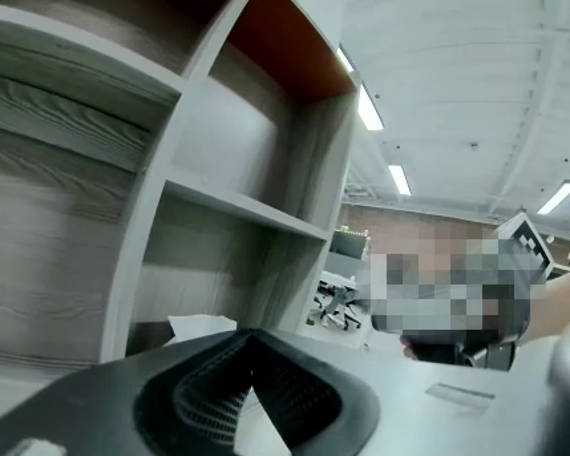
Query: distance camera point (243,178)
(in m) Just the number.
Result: 0.33
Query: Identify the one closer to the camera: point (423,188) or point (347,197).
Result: point (423,188)
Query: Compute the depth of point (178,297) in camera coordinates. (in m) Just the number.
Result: 0.27
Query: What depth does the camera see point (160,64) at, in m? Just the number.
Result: 0.19
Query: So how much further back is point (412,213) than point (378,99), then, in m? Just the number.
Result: 2.29
